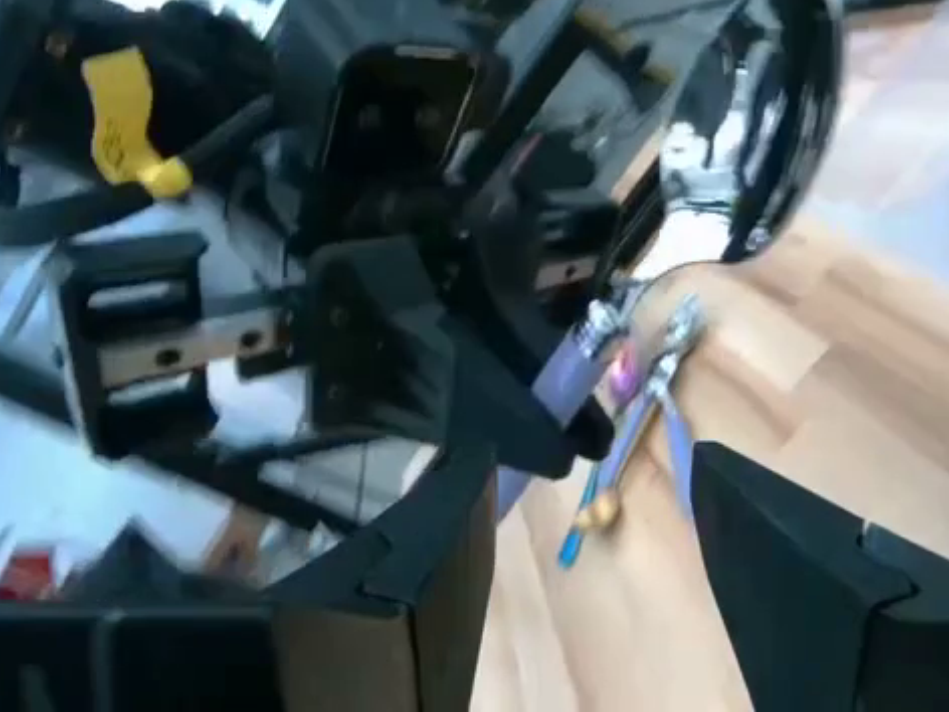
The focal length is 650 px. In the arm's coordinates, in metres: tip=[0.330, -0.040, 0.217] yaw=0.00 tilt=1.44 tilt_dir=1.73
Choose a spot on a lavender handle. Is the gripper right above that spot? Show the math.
Lavender handle: at (572, 373)
Where the gripper would land: below the image
Gap right in the image ≈ -0.017 m
Gap up in the image ≈ 0.057 m
Image right, in the arm's axes = (cos(yaw), sin(yaw)) = (cos(0.00), sin(0.00)) = (1.000, 0.000)
Image up, in the arm's axes = (-sin(yaw), cos(yaw)) = (0.000, 1.000)
Move = gap right × image right + gap up × image up = -0.017 × (1.000, 0.000) + 0.057 × (0.000, 1.000) = (-0.017, 0.057) m
Target = tip + move = (0.330, -0.040) + (-0.017, 0.057) = (0.313, 0.017) m
Distance to move = √((-0.017)² + 0.057²) = 0.059 m
Lined up (within 0.02 m)? 0.059 ≥ 0.02, so no
